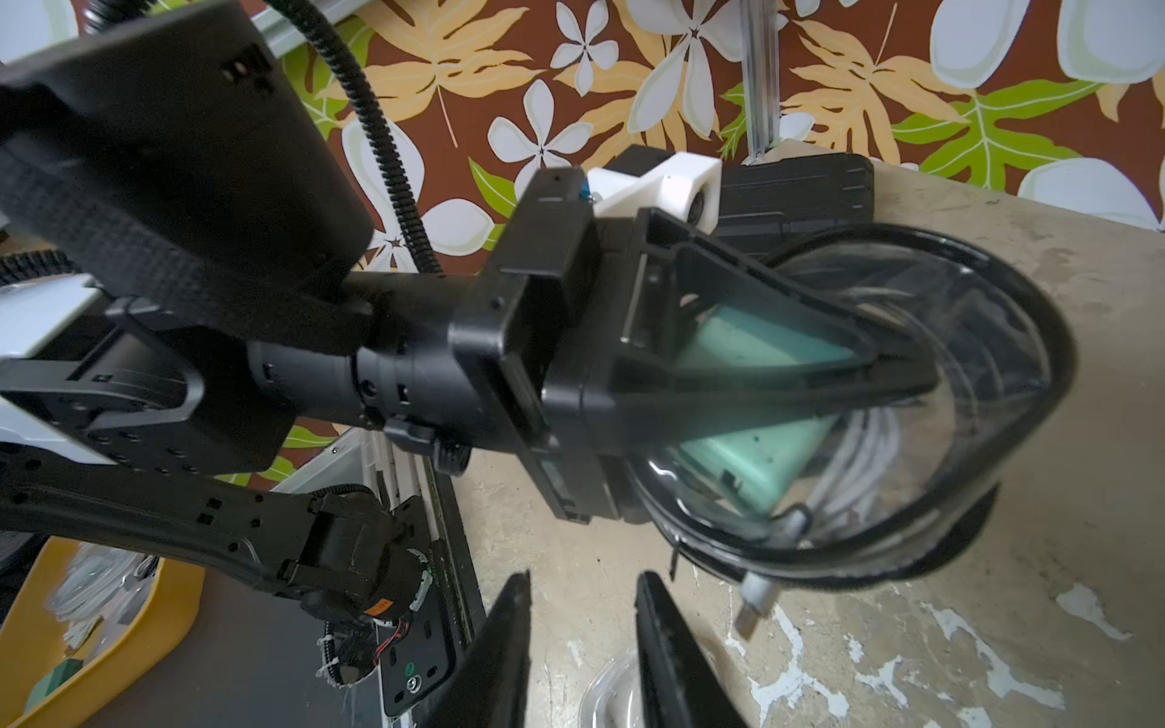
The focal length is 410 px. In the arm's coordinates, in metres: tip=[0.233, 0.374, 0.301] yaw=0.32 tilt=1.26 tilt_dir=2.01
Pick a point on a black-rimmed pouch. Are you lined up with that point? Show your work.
Black-rimmed pouch: pixel (978, 353)
Where the gripper would land if lowered vertically: (727, 724)
Error right in the image ≈ 0.100 m
Error up in the image ≈ 0.039 m
Image right, in the arm's axes = (cos(yaw), sin(yaw)) = (cos(0.32), sin(0.32)) = (0.949, 0.315)
Image up, in the arm's axes = (-sin(yaw), cos(yaw)) = (-0.315, 0.949)
Move = error right * image right + error up * image up = 0.100 * (0.949, 0.315) + 0.039 * (-0.315, 0.949) = (0.083, 0.069) m
Goal = tip + move = (0.233, 0.374) + (0.083, 0.069) = (0.316, 0.443) m
Length of the move = sqrt(0.083^2 + 0.069^2) = 0.108 m
Lined up (within 0.02 m)? 0.108 >= 0.02, so no
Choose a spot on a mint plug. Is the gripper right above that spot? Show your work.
Mint plug: pixel (744, 453)
Where the gripper would land if lowered vertically: (727, 724)
Error right in the image ≈ 0.043 m
Error up in the image ≈ 0.024 m
Image right, in the arm's axes = (cos(yaw), sin(yaw)) = (cos(0.32), sin(0.32)) = (0.949, 0.315)
Image up, in the arm's axes = (-sin(yaw), cos(yaw)) = (-0.315, 0.949)
Move = error right * image right + error up * image up = 0.043 * (0.949, 0.315) + 0.024 * (-0.315, 0.949) = (0.033, 0.036) m
Goal = tip + move = (0.233, 0.374) + (0.033, 0.036) = (0.266, 0.410) m
Length of the move = sqrt(0.033^2 + 0.036^2) = 0.049 m
Lined up (within 0.02 m)? 0.049 >= 0.02, so no
